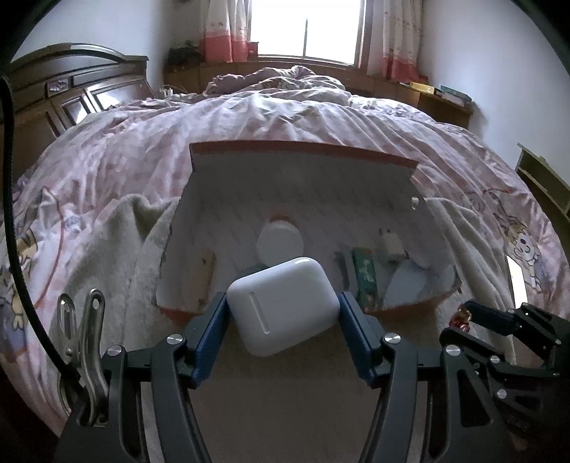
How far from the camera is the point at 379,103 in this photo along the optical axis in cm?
106.3

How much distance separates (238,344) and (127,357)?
0.406ft

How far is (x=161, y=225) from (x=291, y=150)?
18.0 cm

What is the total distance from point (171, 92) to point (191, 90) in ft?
1.501

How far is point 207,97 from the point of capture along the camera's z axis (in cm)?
85.6

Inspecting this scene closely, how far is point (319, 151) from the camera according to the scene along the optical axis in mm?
227

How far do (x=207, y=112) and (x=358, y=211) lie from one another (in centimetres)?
47.2

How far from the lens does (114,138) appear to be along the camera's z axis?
1.332 ft

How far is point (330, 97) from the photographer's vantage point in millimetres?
752

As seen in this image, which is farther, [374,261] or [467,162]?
[467,162]

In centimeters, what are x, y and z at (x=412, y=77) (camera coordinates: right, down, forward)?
(156.1, -200.2, 180.0)

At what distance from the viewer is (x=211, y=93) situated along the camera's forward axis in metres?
0.925

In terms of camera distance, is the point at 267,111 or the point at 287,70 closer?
the point at 267,111

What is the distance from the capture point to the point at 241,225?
25.5 cm

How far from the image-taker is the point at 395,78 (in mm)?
1893

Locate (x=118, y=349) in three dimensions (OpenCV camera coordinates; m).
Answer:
(-0.067, 0.044, 0.061)

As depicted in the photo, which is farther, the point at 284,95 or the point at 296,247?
the point at 284,95

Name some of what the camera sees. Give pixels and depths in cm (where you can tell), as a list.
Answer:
- green packet [363,276]: 21.3 cm
- bright curtained window [306,28]
- pink quilt [285,118]: 43.3 cm
- small white plug [390,245]: 22.3 cm
- white case [283,306]: 10.5 cm
- white round lid [280,239]: 19.0 cm
